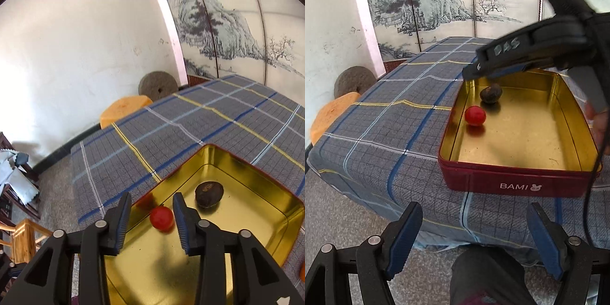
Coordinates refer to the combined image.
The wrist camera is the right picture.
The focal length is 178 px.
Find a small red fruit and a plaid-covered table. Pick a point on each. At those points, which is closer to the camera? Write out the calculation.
Small red fruit: at (475, 115), depth ≈ 24.8 cm
Plaid-covered table: at (392, 123), depth ≈ 28.3 cm
Compare the depths: 24.8 < 28.3
Closer: small red fruit
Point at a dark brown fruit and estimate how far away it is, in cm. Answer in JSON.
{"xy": [491, 93], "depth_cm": 28.6}
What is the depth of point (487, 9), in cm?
85.5
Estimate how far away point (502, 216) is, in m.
0.179
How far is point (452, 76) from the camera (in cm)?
38.5
